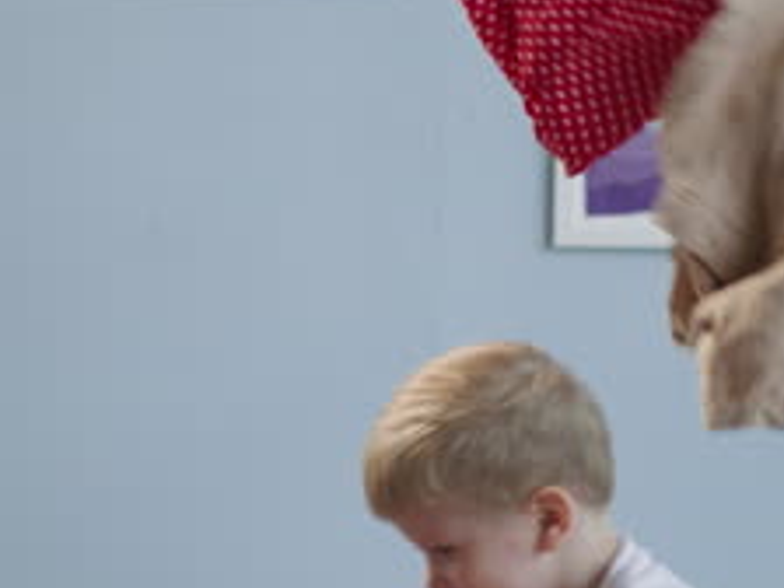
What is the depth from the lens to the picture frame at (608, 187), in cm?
277.1
